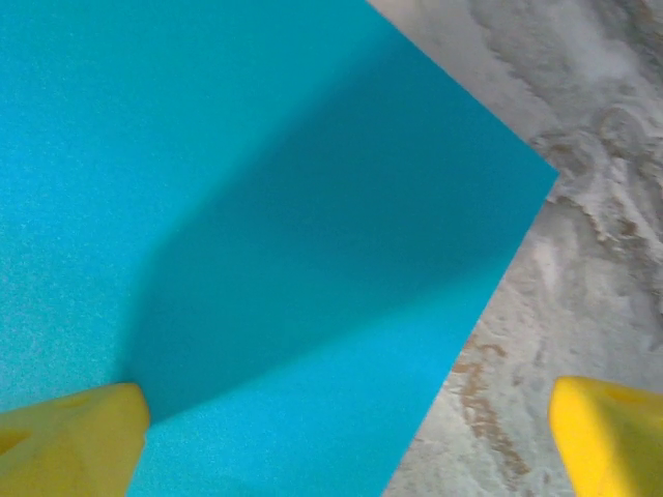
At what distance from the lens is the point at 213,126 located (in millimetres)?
89

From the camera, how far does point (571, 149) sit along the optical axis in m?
0.12

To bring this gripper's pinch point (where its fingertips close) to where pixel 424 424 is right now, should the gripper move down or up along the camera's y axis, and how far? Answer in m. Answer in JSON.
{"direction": "down", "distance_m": 0.018}

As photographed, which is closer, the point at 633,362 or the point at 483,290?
the point at 483,290

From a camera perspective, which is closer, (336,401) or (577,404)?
(577,404)

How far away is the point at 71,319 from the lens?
3.46 inches

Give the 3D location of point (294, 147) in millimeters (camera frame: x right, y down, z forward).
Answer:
(-10, -24, 95)

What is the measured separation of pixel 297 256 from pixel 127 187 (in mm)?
41

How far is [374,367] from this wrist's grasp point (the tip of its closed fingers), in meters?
0.02

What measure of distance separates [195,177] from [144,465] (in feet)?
0.23

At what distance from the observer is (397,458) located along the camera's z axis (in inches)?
4.71

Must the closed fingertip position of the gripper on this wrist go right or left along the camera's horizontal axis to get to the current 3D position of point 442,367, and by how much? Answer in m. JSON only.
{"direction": "right", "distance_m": 0.030}

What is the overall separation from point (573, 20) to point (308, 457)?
143 millimetres

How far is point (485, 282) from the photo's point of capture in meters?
0.12

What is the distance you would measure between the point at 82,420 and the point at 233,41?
0.08m

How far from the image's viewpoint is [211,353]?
9.7 centimetres

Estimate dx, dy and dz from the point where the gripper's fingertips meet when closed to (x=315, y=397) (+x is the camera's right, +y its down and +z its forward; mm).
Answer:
(-7, 5, 16)

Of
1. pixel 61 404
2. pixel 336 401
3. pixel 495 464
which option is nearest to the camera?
pixel 61 404

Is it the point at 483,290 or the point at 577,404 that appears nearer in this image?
the point at 577,404

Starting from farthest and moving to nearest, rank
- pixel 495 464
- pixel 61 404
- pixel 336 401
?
pixel 495 464, pixel 336 401, pixel 61 404

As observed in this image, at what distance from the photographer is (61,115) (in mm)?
82

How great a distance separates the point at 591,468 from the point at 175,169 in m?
0.10

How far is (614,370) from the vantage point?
0.485 ft

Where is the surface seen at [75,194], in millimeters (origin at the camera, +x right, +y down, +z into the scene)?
(-55, -12, 85)

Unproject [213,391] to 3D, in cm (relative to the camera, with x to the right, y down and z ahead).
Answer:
(-3.0, 3.5, 9.9)

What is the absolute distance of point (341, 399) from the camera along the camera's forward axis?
4.37 inches

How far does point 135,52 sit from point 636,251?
16.2cm
